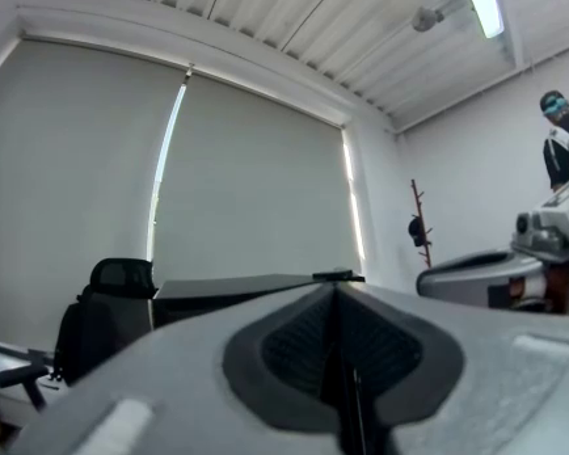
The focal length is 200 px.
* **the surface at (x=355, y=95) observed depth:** 187 centimeters.
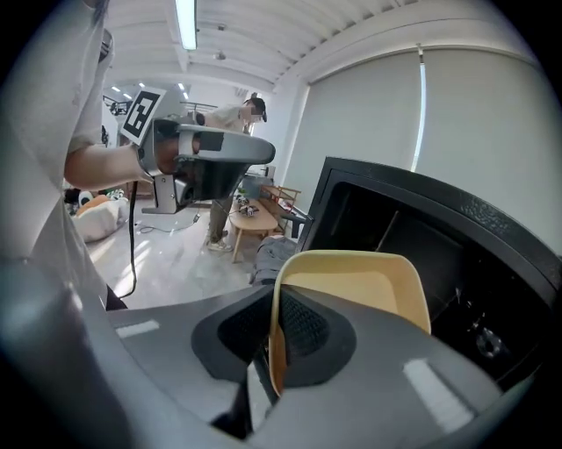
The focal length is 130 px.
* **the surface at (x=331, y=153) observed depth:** 136 centimeters.
